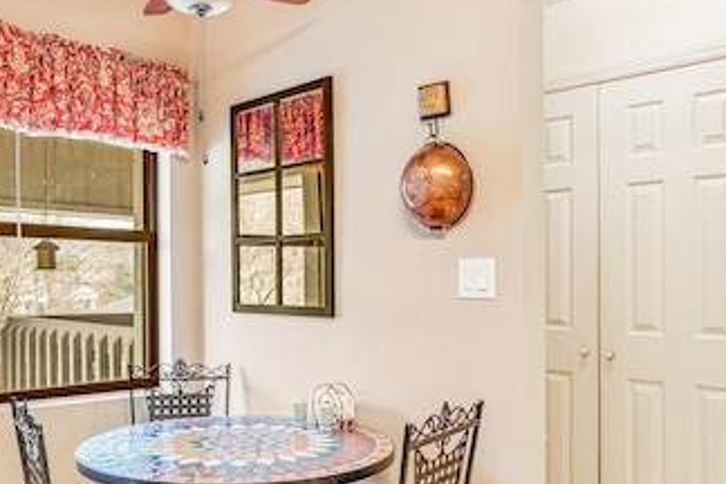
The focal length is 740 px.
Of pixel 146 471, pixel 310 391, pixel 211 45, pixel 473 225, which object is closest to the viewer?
pixel 146 471

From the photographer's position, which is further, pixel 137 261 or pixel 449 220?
pixel 137 261

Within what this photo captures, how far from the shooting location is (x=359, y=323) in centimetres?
273

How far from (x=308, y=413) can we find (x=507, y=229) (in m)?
1.01

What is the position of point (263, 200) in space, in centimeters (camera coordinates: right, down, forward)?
(-43, -17, 316)

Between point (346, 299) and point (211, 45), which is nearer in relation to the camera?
point (346, 299)

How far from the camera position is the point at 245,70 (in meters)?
3.27

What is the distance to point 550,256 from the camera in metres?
3.72

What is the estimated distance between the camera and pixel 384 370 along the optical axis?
8.63 feet

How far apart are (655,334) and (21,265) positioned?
8.99ft

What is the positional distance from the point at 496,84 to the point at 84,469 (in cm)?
169

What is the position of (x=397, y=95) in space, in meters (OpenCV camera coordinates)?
(0.11, -0.50, 2.66)

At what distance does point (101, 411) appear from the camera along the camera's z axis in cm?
305

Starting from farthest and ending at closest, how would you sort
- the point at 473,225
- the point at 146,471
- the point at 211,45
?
the point at 211,45 → the point at 473,225 → the point at 146,471

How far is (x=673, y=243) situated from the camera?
3366mm

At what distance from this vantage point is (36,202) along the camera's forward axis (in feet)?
9.97

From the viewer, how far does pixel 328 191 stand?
2848 mm

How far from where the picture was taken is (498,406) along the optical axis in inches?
90.3

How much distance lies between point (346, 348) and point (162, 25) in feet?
5.70

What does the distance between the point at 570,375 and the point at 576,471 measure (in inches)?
17.8

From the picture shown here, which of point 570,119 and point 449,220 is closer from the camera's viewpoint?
point 449,220

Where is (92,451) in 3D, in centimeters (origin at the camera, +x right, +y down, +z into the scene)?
(-86, 66, 222)

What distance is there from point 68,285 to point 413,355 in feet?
5.26
